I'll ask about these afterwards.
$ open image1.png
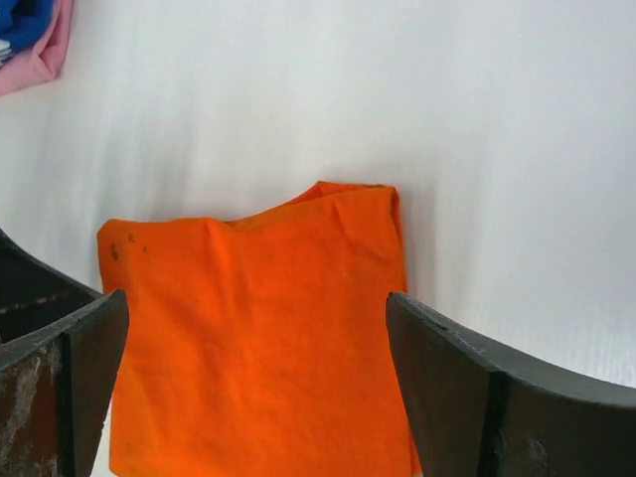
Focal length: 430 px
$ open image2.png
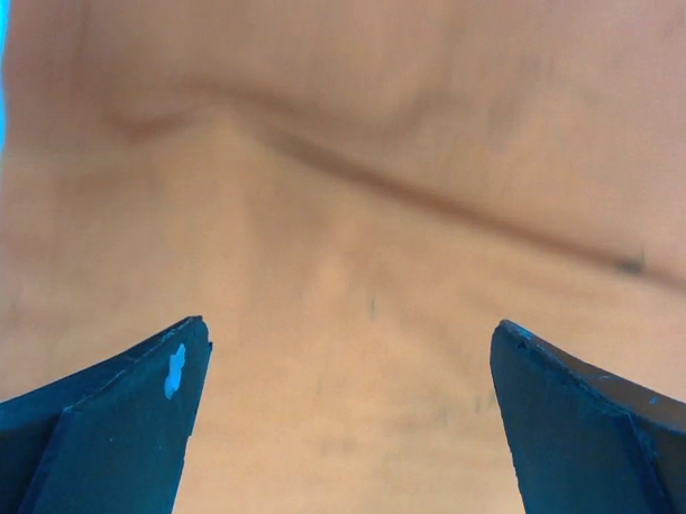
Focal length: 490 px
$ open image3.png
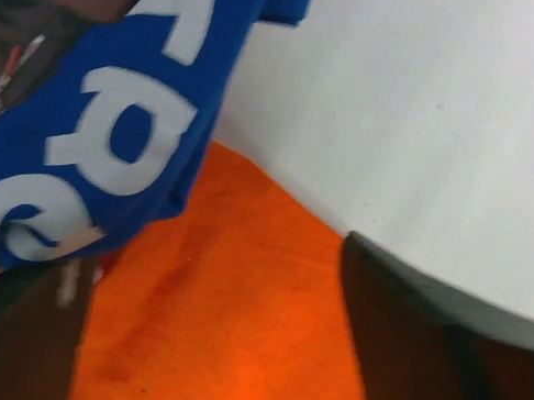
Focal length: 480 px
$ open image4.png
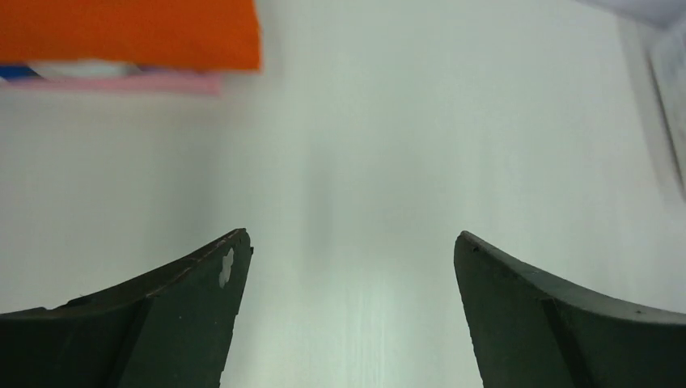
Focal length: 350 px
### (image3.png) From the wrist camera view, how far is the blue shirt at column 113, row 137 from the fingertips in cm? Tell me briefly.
approx 5.2 centimeters

